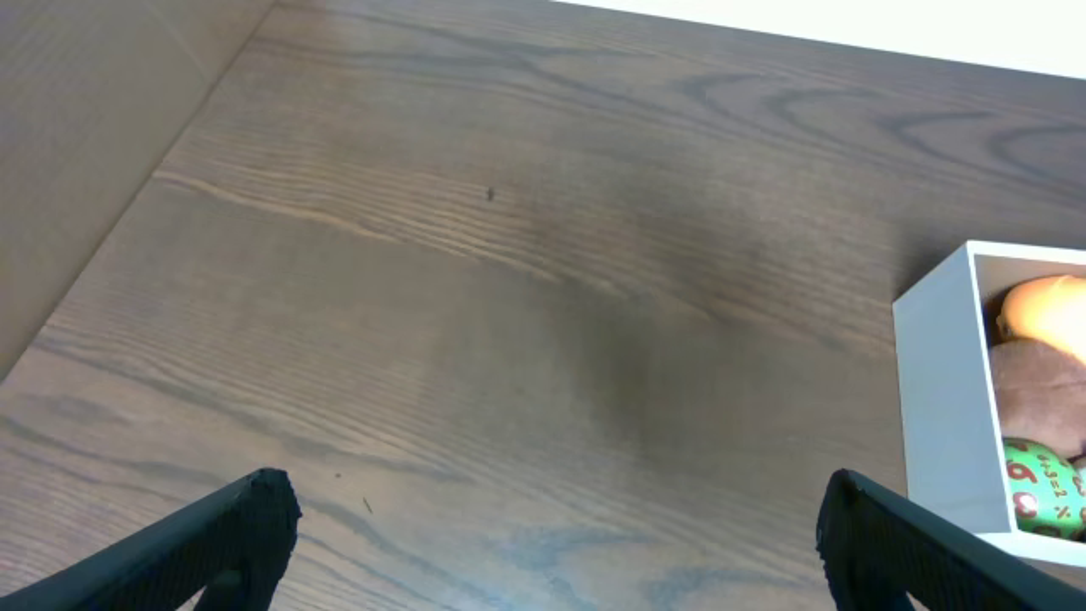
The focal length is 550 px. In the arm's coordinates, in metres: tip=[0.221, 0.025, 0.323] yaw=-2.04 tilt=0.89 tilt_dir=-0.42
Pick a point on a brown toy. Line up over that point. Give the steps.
Brown toy: pixel (1039, 375)
Where the gripper would land: (567, 548)
Gap right in the picture ≈ 0.300 m
Gap up in the picture ≈ 0.100 m
Picture right, in the arm's axes = (cos(yaw), sin(yaw)) = (cos(-2.04), sin(-2.04)) = (-0.452, -0.892)
Picture up, in the arm's axes = (-sin(yaw), cos(yaw)) = (0.892, -0.452)
Move = gap right × picture right + gap up × picture up = 0.300 × (-0.452, -0.892) + 0.100 × (0.892, -0.452) = (-0.046, -0.313) m
Goal = tip + move = (0.221, 0.025) + (-0.046, -0.313) = (0.175, -0.288) m
Length of the move = √((-0.046)² + (-0.313)²) = 0.316 m
Lined up to begin with (within 0.02 m)? 0.316 ≥ 0.02, so no
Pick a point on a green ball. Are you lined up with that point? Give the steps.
Green ball: pixel (1046, 482)
Where the gripper would land: (567, 548)
Gap right in the picture ≈ 0.281 m
Gap up in the picture ≈ 0.035 m
Picture right, in the arm's axes = (cos(yaw), sin(yaw)) = (cos(-2.04), sin(-2.04)) = (-0.452, -0.892)
Picture up, in the arm's axes = (-sin(yaw), cos(yaw)) = (0.892, -0.452)
Move = gap right × picture right + gap up × picture up = 0.281 × (-0.452, -0.892) + 0.035 × (0.892, -0.452) = (-0.096, -0.266) m
Goal = tip + move = (0.221, 0.025) + (-0.096, -0.266) = (0.125, -0.241) m
Length of the move = √((-0.096)² + (-0.266)²) = 0.283 m
Lined up (within 0.02 m)? 0.283 ≥ 0.02, so no
